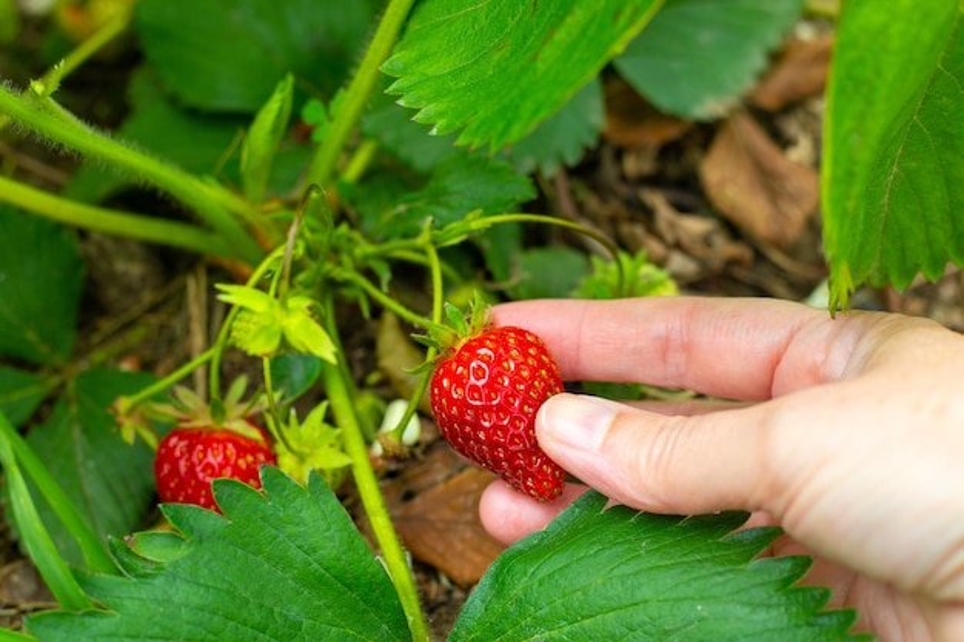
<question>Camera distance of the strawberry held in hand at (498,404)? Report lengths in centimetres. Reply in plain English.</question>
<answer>In camera coordinates, the strawberry held in hand at (498,404) has a depth of 32.2 centimetres.</answer>
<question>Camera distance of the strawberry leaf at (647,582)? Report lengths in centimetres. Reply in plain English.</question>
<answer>In camera coordinates, the strawberry leaf at (647,582) has a depth of 30.4 centimetres.</answer>
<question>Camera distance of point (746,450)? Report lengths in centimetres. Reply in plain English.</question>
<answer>In camera coordinates, point (746,450) has a depth of 29.1 centimetres.</answer>
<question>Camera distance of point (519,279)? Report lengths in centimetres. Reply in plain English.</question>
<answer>In camera coordinates, point (519,279) has a depth of 40.7 centimetres.</answer>
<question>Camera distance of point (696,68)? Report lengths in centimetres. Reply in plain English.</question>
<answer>In camera coordinates, point (696,68) has a depth of 45.4 centimetres.</answer>
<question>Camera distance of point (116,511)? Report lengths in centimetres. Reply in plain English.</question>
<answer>In camera coordinates, point (116,511) has a depth of 38.6 centimetres.</answer>
